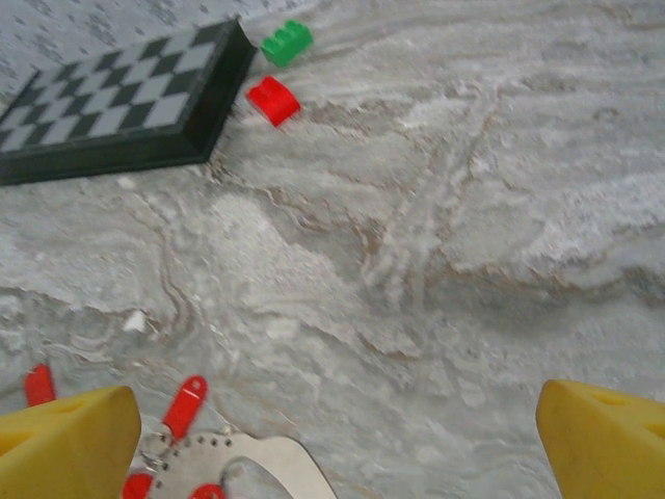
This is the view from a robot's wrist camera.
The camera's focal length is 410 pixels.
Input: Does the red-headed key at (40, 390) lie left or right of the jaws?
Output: Left.
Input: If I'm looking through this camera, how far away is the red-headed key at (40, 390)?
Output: About 12.4 in.
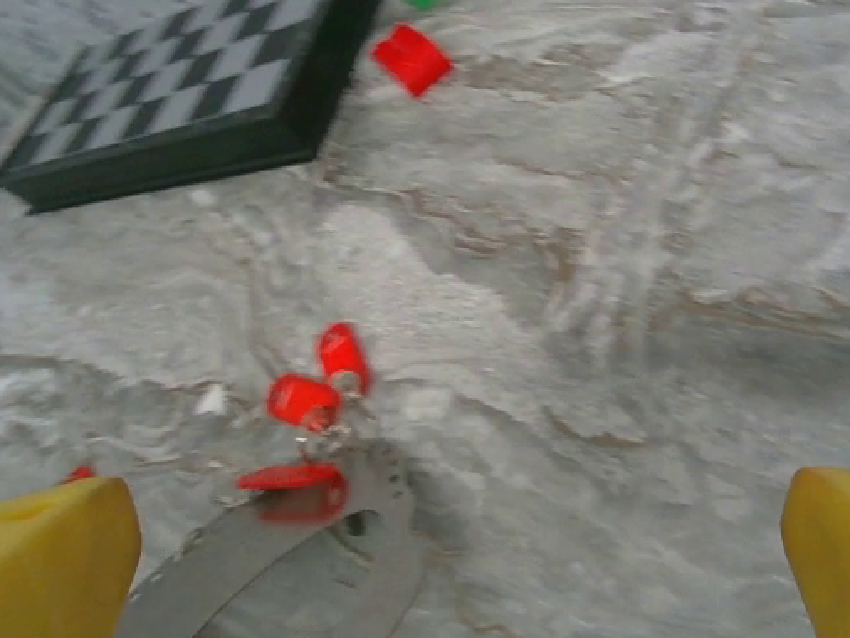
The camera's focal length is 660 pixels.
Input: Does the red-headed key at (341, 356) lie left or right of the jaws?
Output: Left.
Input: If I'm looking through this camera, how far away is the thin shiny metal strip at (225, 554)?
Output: About 10.6 in.
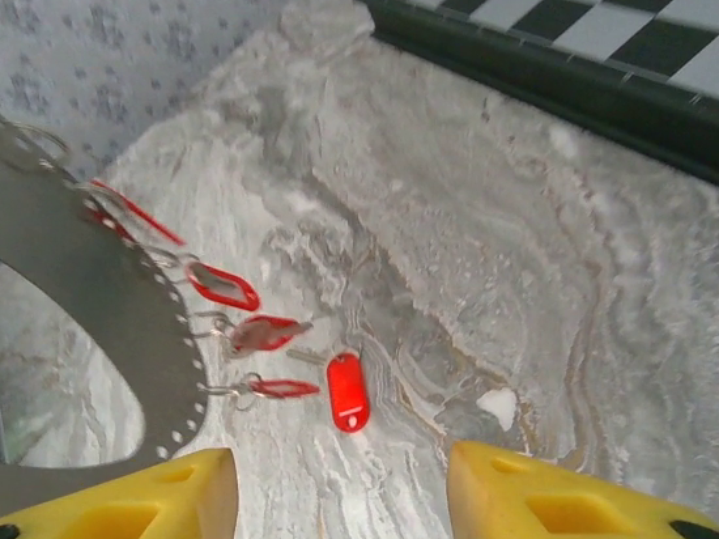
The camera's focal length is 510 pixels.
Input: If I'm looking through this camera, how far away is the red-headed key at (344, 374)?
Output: About 11.9 in.
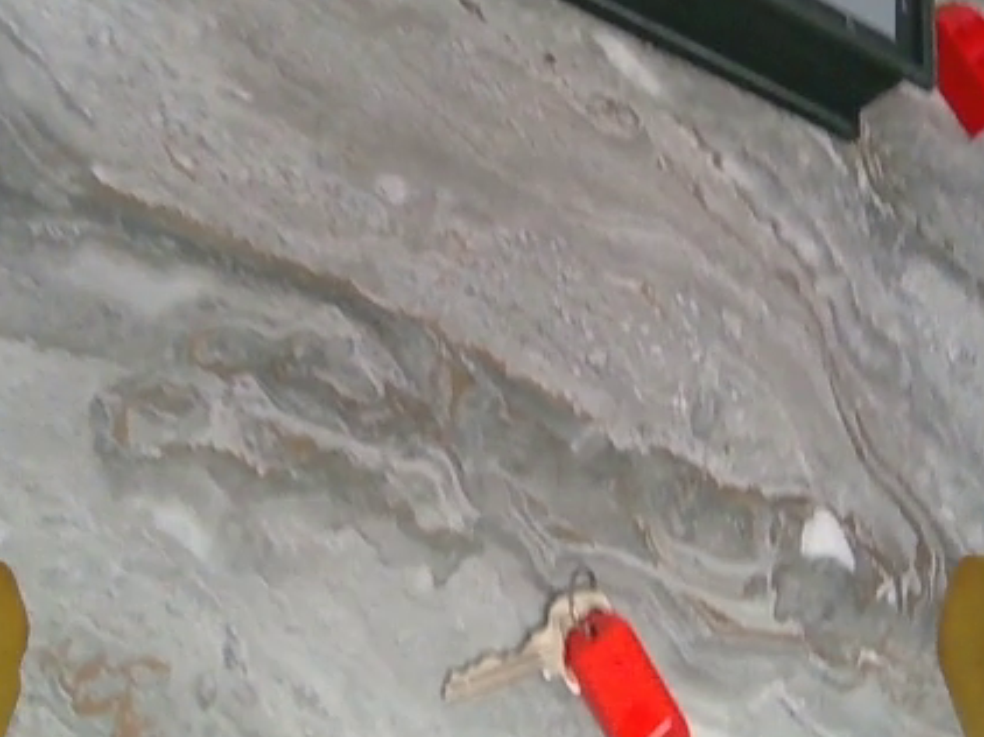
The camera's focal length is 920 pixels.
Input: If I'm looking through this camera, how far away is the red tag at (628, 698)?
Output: About 9.7 in.
